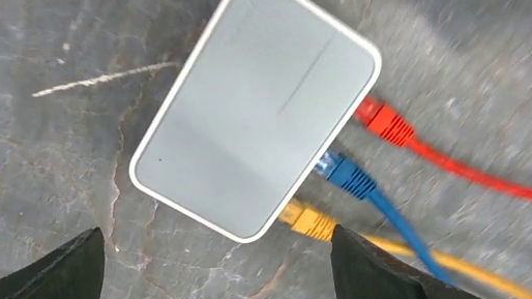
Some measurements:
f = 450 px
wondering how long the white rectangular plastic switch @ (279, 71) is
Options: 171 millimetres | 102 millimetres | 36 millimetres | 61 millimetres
102 millimetres

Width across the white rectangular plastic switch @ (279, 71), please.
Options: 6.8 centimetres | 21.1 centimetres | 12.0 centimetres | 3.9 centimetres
6.8 centimetres

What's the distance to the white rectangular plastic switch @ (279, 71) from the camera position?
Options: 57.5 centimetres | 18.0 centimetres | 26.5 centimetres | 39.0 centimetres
18.0 centimetres

